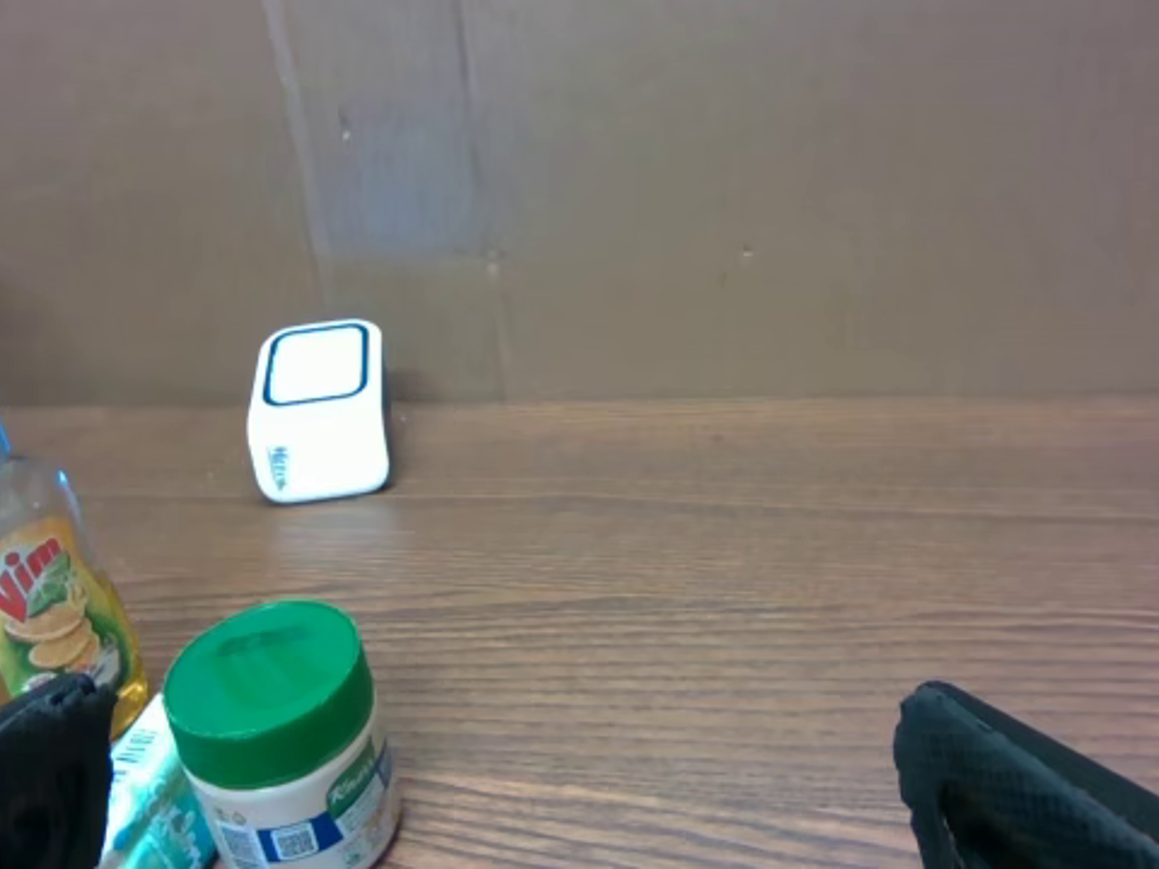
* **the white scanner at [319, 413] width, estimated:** 0.094 m.
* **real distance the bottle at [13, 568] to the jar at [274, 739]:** 0.145 m.
